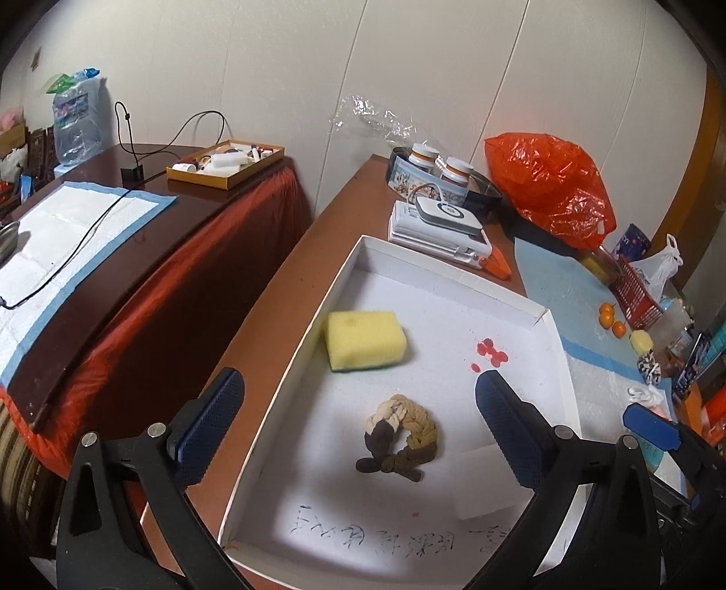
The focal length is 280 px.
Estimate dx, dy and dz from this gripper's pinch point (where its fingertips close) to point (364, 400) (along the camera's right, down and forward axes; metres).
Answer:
(0.004, 0.045, 0.073)

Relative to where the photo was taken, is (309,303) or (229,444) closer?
(229,444)

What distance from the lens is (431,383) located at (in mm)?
228

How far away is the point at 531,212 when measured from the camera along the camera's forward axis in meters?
0.50

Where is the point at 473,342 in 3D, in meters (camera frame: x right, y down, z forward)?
(0.119, 0.048, 0.275)

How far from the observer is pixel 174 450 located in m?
0.06

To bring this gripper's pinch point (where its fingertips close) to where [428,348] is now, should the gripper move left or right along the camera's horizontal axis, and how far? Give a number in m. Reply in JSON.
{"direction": "right", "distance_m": 0.065}

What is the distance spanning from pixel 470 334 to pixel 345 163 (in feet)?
2.10

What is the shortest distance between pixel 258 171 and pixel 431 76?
20.00 inches

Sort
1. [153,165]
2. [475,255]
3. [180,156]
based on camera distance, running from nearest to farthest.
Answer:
[475,255] → [153,165] → [180,156]

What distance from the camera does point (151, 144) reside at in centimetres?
71.6

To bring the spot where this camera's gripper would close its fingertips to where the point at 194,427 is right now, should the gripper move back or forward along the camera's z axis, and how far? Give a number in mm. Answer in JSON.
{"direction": "back", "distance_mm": 64}

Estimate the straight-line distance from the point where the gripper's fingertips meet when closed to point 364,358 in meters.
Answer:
0.08

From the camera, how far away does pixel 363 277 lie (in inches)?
12.05

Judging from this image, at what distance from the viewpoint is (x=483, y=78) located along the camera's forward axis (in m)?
0.49

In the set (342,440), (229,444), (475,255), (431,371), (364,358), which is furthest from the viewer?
(475,255)

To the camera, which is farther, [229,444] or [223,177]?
[223,177]

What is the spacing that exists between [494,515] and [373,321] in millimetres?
191

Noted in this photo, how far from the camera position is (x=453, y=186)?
0.45 m

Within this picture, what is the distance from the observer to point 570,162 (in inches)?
15.50

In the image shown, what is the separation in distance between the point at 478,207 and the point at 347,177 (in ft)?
1.39

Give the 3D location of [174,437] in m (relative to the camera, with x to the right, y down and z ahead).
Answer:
(-0.054, 0.041, 0.060)

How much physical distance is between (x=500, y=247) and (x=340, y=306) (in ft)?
1.19

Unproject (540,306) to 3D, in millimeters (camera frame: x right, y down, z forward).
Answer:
(221, 12, 291)

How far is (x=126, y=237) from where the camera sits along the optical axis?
356mm

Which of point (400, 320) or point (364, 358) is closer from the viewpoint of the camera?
point (364, 358)

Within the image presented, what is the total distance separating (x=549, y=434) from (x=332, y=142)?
808 millimetres
